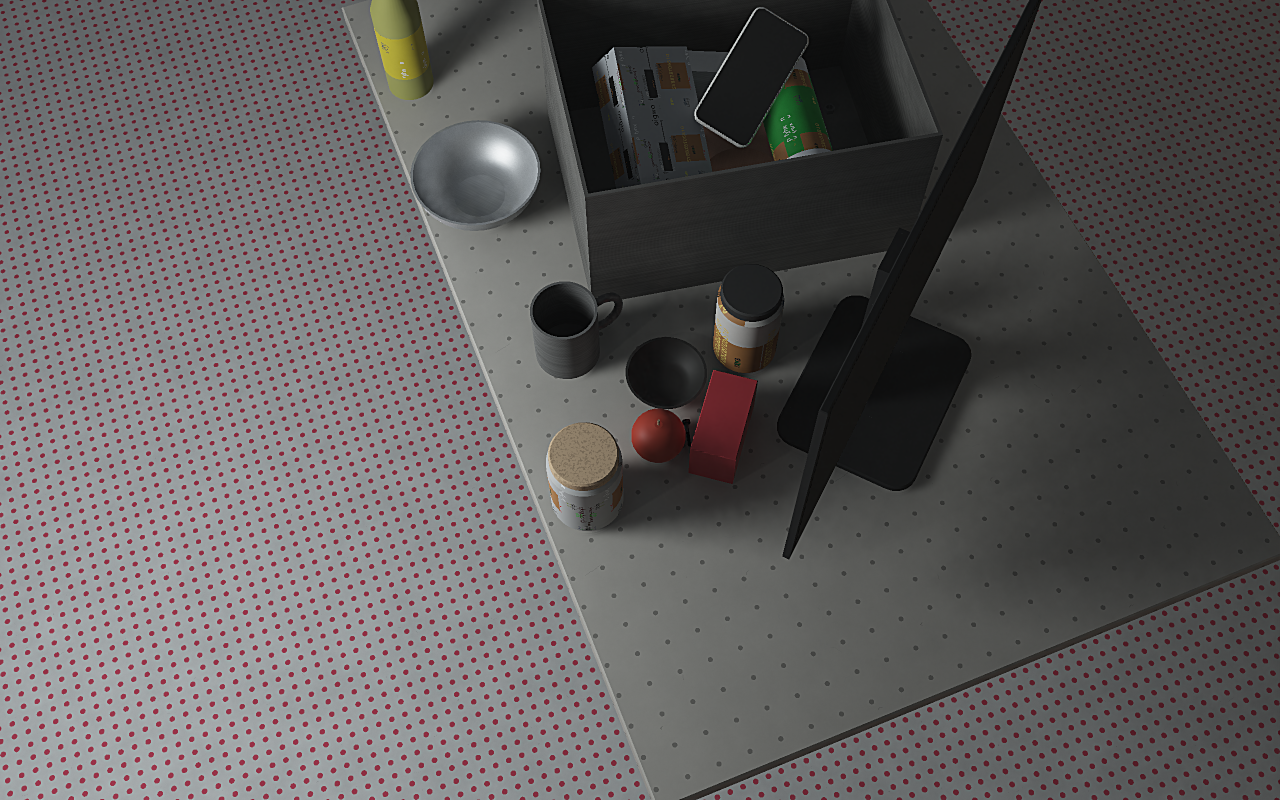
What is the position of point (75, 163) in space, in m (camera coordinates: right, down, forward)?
(-1.112, -0.466, 2.671)

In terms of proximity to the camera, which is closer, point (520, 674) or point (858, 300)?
point (858, 300)

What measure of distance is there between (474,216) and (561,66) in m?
0.217

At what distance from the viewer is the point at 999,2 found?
2.858 metres

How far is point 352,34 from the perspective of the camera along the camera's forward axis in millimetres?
1847

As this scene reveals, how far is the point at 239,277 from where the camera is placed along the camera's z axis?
100.31 inches

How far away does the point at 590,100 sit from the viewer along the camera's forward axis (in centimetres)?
176.8

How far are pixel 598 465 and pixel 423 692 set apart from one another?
0.921 metres

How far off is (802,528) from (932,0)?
1.828 metres

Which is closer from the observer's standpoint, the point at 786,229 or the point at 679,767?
the point at 679,767

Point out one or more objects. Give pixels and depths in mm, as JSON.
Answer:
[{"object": "jar", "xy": [748, 318], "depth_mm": 1491}, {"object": "box", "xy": [650, 114], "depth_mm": 1532}]

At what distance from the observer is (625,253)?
1.561 metres

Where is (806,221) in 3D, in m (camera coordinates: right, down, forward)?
(0.194, -0.208, 1.583)

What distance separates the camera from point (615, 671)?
1.436m

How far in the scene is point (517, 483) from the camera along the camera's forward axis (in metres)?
2.352

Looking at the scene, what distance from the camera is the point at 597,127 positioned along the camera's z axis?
69.54 inches

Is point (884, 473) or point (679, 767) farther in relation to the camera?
point (884, 473)

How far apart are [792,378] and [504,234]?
40.4cm
